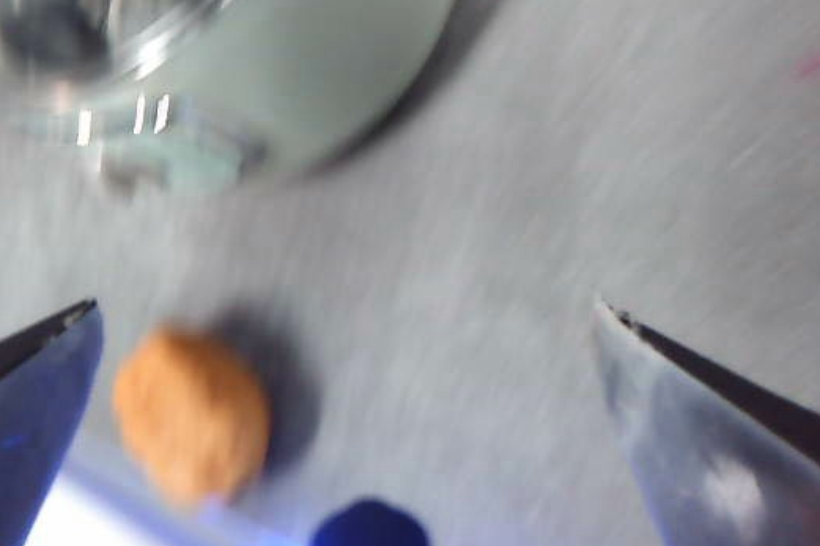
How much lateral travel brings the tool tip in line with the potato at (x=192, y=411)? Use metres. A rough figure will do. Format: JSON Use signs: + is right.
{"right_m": -0.08}
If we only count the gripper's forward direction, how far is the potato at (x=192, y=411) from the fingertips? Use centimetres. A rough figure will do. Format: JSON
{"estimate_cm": 15}
